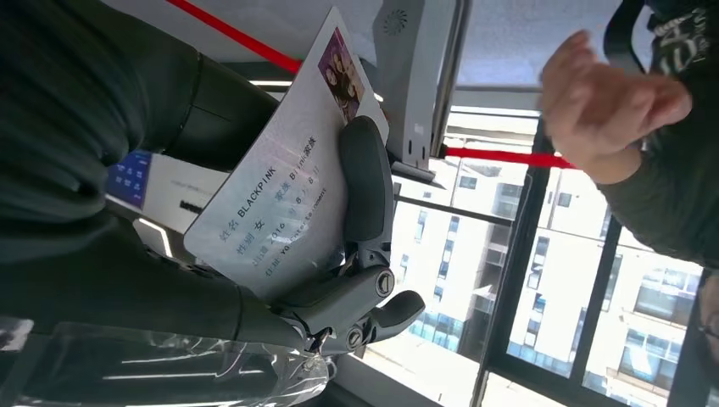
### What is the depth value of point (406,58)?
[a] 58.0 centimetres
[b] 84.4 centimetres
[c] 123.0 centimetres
[c] 123.0 centimetres

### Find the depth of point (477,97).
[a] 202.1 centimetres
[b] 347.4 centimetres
[b] 347.4 centimetres

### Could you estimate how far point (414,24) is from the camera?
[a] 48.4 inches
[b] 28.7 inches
[a] 48.4 inches

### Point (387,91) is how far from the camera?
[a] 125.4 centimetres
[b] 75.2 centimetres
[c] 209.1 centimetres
[a] 125.4 centimetres

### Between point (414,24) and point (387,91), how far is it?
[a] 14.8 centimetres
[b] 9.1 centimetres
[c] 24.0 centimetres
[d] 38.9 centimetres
[c] 24.0 centimetres

